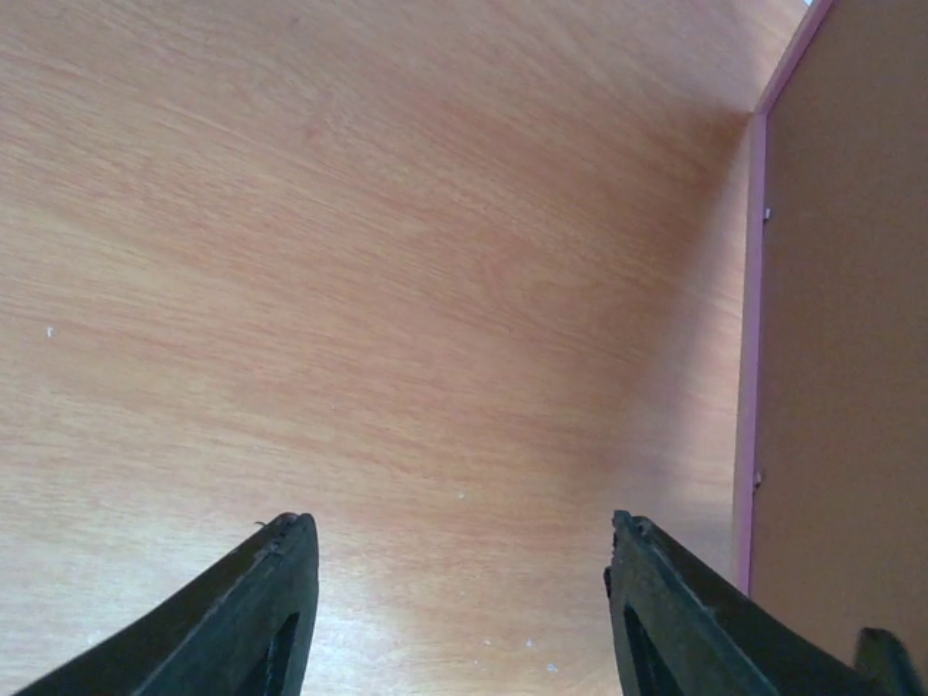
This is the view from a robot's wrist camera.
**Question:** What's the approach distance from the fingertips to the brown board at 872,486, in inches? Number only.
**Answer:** 4.7

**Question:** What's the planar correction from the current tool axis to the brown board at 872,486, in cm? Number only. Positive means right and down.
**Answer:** [17.2, 8.6]

